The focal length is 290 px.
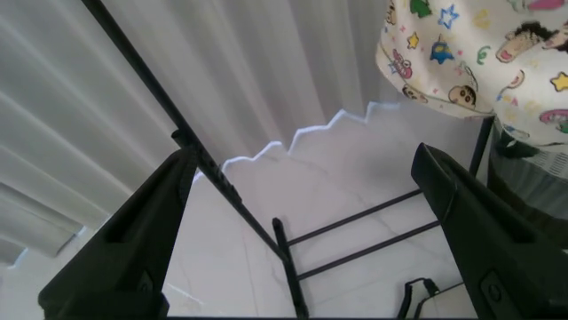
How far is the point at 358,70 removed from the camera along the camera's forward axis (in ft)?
4.14

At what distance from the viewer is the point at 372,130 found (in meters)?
1.39

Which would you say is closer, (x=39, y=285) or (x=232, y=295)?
(x=232, y=295)

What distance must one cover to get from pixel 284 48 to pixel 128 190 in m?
1.01

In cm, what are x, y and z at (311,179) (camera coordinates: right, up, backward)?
(13.5, -8.8, -132.0)

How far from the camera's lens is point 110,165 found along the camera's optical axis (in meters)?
1.33

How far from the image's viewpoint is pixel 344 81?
1.33 metres

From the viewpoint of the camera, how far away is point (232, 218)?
1.32m

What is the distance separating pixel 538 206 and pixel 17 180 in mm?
1917

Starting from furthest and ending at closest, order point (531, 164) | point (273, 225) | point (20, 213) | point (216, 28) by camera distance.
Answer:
1. point (20, 213)
2. point (273, 225)
3. point (216, 28)
4. point (531, 164)

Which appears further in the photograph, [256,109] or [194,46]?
[256,109]

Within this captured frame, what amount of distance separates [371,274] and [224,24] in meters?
1.02

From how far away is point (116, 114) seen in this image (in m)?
1.17

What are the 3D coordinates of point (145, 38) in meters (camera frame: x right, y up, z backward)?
(-0.487, 0.429, -1.015)

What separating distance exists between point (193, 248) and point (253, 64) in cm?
83.2

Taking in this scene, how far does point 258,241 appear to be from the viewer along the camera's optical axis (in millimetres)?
1201

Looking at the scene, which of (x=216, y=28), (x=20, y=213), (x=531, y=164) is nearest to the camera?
(x=531, y=164)

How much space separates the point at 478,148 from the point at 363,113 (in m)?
0.65

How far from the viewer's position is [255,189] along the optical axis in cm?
137.8

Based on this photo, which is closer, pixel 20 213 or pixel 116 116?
pixel 116 116

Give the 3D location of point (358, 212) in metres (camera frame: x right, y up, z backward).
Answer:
(0.301, -0.211, -1.147)

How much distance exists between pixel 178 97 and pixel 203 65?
0.600ft

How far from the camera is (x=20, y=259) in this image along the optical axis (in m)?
1.53
